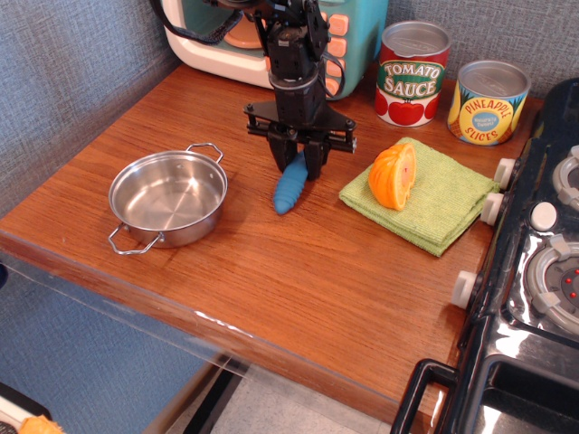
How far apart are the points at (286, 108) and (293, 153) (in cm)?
7.2
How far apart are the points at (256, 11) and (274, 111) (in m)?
0.131
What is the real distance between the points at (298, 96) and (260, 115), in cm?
5.1
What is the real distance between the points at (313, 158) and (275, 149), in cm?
3.6
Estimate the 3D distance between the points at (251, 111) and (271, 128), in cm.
2.3
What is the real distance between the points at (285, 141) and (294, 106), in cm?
4.4
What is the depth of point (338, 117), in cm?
46.4
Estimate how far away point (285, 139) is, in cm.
48.8
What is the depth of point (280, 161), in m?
0.500
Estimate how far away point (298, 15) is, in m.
0.362
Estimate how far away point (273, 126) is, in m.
0.481
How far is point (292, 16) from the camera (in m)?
0.352
